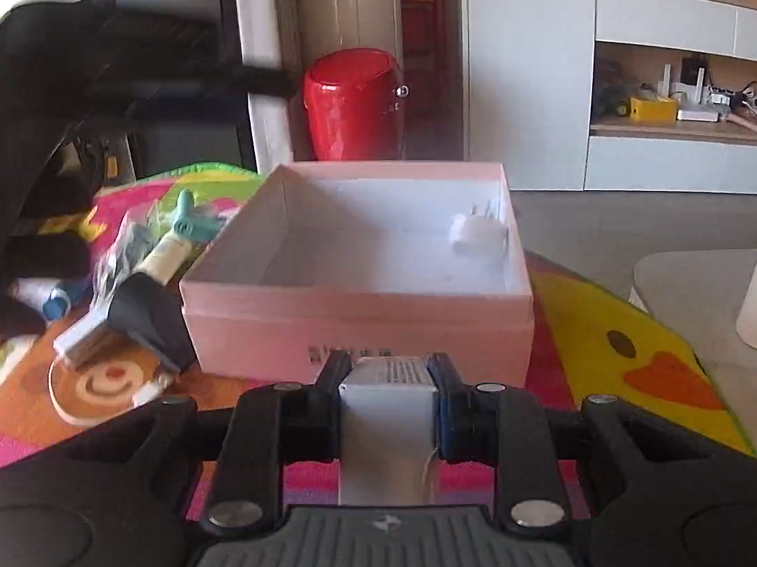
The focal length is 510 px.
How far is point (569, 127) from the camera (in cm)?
170.7
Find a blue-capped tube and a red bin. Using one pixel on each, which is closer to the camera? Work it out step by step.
Blue-capped tube: pixel (58, 305), depth ≈ 35.7 cm
Red bin: pixel (354, 106), depth ≈ 123.4 cm
Comparison: 35.7 < 123.4
Answer: blue-capped tube
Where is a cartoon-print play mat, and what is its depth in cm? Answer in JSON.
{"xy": [621, 329], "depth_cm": 34.4}
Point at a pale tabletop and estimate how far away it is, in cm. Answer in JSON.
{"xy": [690, 274], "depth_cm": 59.3}
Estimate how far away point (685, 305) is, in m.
0.539
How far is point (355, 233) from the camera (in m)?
0.465
